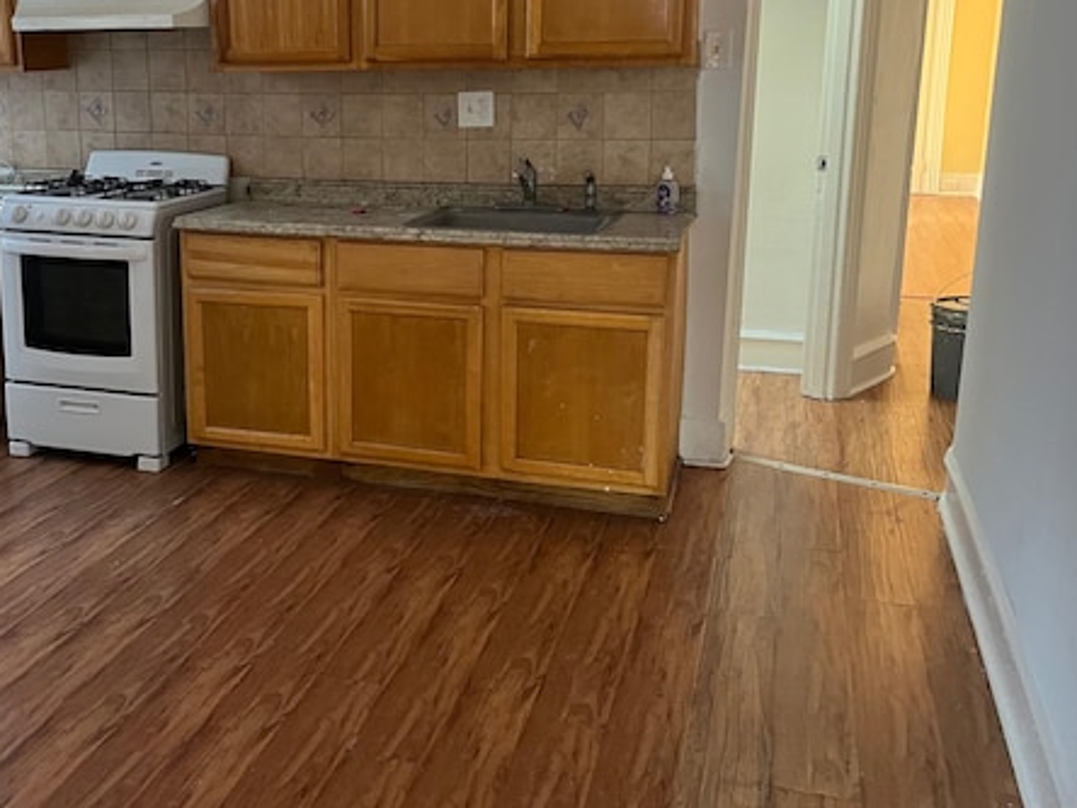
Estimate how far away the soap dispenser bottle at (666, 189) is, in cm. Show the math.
Endpoints: (668, 165), (668, 214)
True size: about 16.4 cm
Apparent size = 214 - 165 = 49 px
Focal length: about 1140 px
Depth = focal length * true size / apparent size = 1140 * 16.4 / 49 = 381.6 cm
